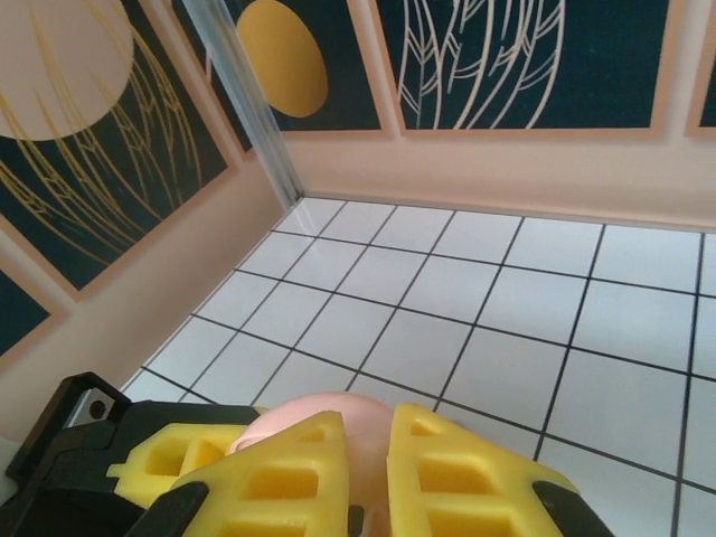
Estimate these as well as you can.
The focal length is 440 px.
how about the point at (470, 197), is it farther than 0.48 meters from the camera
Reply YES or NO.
YES.
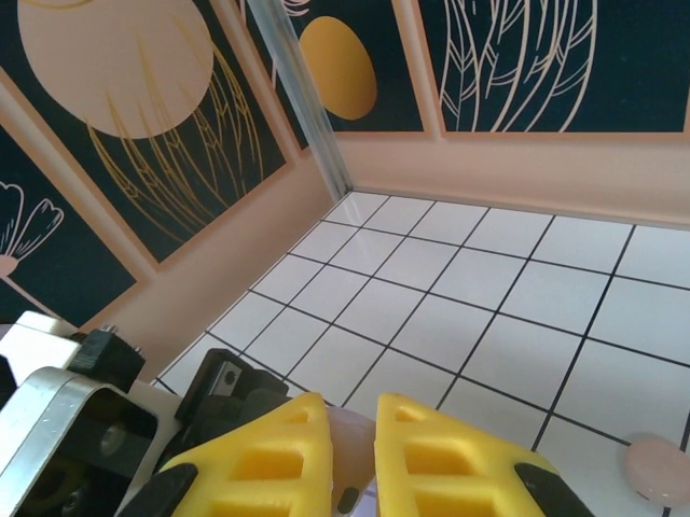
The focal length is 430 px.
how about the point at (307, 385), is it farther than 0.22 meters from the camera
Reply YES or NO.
YES.
